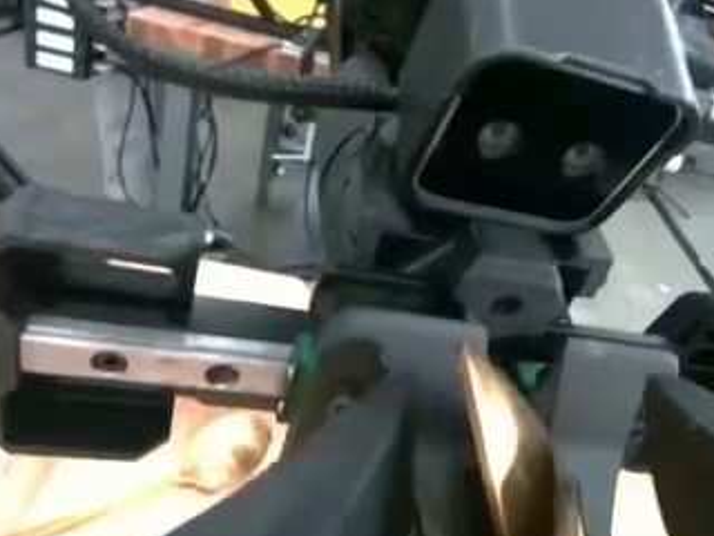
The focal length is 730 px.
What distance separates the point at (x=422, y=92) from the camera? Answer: Roughly 14.4cm from the viewpoint.
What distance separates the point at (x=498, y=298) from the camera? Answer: Roughly 15.6cm from the viewpoint.
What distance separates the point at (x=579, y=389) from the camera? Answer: Roughly 13.5cm from the viewpoint.
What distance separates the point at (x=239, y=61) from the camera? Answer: Roughly 149.4cm from the viewpoint.
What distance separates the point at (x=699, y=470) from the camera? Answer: Roughly 8.2cm from the viewpoint.
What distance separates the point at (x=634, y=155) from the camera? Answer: Roughly 14.0cm from the viewpoint.
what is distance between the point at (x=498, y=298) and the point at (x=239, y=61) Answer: It comes to 142.2cm.
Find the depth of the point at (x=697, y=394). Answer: 9.1cm from the camera.
